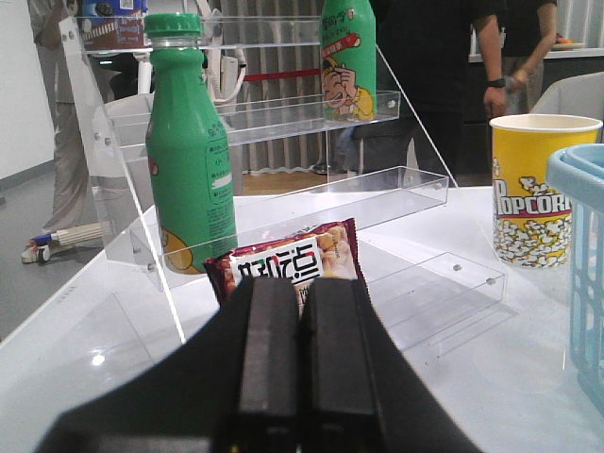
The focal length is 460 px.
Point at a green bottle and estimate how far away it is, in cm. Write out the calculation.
Position in the image: (187, 145)
Edges: (146, 147), (226, 136)
Apparent size = √((226 - 146)² + (147 - 136)²) = 81 px
Real size ≈ 6.3 cm
Depth = focal length · real size / apparent size = 460 · 6.3 / 81 = 35.8 cm
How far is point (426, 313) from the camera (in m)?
0.50
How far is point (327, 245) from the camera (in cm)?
40.0
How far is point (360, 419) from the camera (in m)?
0.07
